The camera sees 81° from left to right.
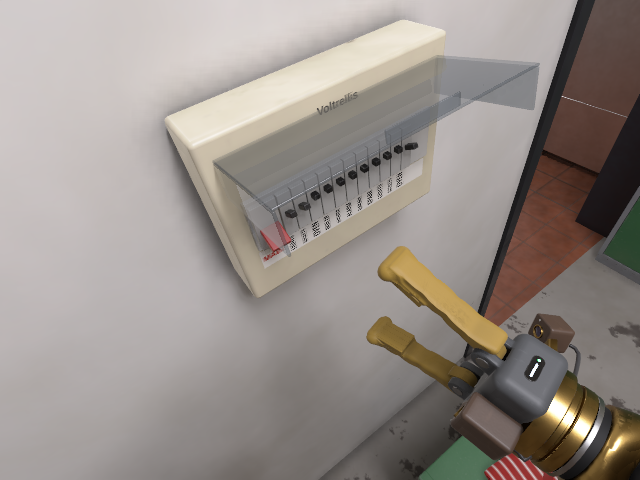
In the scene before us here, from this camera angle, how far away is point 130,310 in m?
0.476

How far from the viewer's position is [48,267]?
0.386 meters

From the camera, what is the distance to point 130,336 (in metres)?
0.500

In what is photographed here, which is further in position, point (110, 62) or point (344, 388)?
point (344, 388)

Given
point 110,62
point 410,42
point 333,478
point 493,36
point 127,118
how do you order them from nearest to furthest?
point 110,62 → point 127,118 → point 410,42 → point 493,36 → point 333,478

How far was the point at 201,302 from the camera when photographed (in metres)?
0.541

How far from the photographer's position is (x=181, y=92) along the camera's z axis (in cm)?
36.6

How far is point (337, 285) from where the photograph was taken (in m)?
0.729

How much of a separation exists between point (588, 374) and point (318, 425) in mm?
1211

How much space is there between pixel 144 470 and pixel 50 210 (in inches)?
22.81

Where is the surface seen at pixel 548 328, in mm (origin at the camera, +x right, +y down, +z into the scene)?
(188, 73, 307)

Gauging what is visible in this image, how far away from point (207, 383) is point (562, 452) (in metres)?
0.569

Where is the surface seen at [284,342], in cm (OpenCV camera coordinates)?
(-7.0, 20.2, 73.4)

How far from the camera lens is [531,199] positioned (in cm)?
227.9

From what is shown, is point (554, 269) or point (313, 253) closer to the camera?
point (313, 253)

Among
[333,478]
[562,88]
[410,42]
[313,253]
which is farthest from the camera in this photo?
[333,478]

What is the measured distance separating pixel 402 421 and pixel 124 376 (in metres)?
1.290

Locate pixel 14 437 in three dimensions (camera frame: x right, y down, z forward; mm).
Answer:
(-395, 256, 482)

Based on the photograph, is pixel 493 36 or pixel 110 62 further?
pixel 493 36

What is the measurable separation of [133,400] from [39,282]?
10.82 inches

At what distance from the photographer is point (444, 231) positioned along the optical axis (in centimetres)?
86.7

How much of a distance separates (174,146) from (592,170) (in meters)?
2.767

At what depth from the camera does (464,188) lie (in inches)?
31.78
